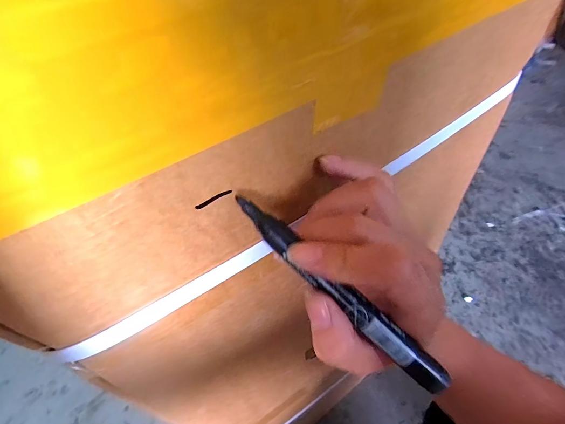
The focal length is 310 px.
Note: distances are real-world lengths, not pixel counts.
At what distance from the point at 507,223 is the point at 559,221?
7.18 inches

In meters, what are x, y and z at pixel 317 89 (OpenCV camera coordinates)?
(0.017, -0.059, 0.150)

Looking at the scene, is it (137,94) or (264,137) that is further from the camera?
(264,137)

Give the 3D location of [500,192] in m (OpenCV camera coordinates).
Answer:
(0.836, -0.073, 1.201)

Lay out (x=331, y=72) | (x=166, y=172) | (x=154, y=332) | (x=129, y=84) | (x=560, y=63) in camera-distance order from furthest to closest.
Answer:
(x=560, y=63), (x=154, y=332), (x=331, y=72), (x=166, y=172), (x=129, y=84)

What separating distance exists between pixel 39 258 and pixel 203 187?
0.227ft

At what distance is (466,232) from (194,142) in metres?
1.187

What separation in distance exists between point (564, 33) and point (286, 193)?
7.744 ft

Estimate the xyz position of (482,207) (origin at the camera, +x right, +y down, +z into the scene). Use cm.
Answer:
(74.9, -1.7, 117.4)

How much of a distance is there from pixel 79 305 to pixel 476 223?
49.10 inches

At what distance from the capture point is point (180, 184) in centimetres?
13.7

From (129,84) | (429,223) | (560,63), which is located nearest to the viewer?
(129,84)

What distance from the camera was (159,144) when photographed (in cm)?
12.0

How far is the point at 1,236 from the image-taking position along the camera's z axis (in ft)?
0.358

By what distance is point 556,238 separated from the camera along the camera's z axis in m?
1.085

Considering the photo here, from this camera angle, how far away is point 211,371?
271 millimetres

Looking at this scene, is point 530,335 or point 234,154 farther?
point 530,335

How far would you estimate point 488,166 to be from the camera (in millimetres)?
1292

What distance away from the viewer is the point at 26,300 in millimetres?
129

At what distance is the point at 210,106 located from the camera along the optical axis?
12.3cm

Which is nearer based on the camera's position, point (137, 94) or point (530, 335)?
point (137, 94)

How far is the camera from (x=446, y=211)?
0.401 metres

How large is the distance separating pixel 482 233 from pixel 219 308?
1156 millimetres
